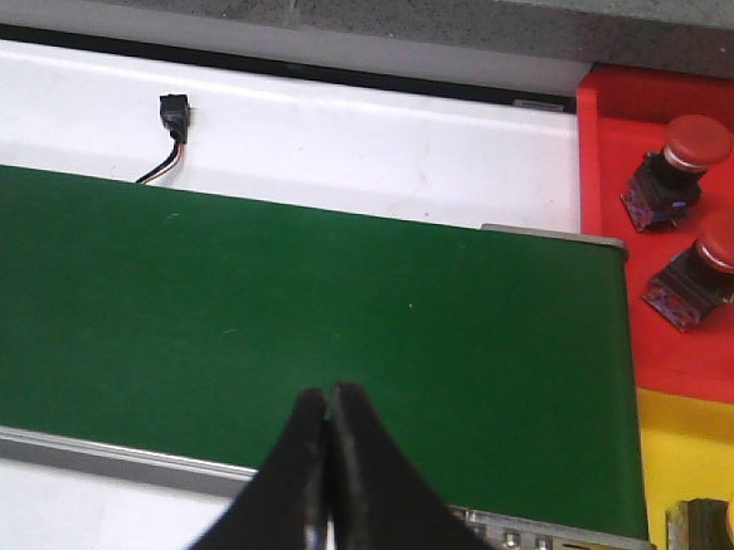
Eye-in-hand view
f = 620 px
> In the camera image, does the red button at (699, 139) fail to be on the gripper's right?
no
> Which direction, left or right, would the red button at (699, 139) travel in this view if relocated to the gripper's other side?
left
